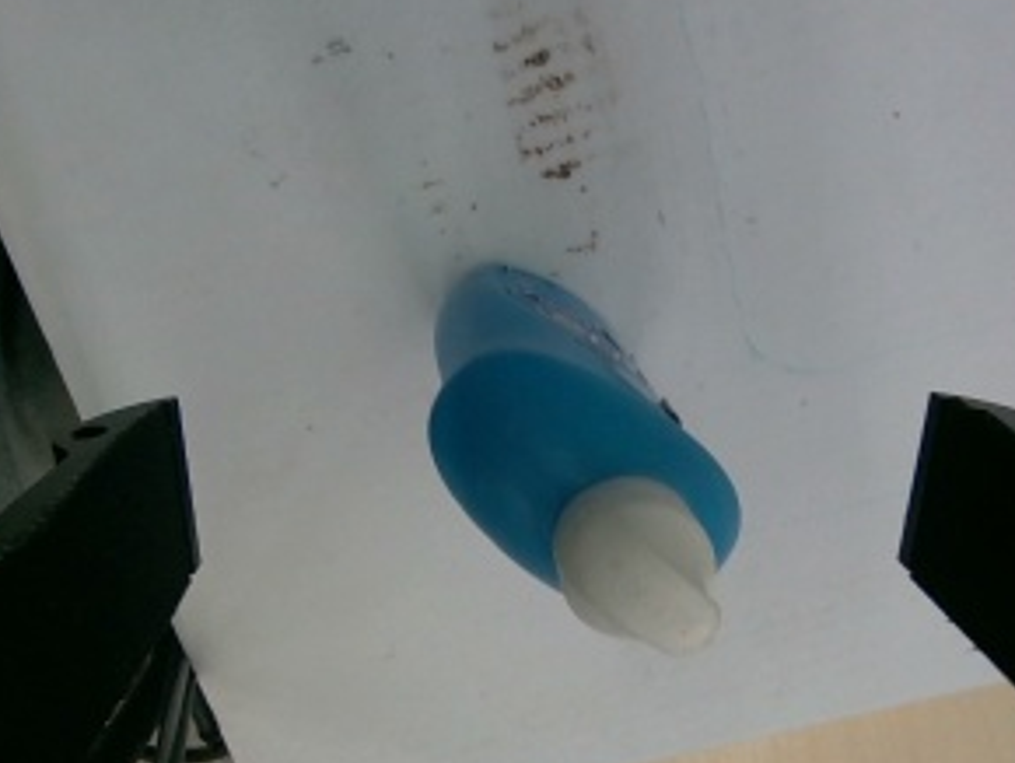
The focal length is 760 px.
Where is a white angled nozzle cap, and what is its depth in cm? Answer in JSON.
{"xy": [635, 575], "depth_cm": 15.2}
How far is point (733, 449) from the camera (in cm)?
35.5
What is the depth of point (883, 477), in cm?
36.0
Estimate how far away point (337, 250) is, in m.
0.33
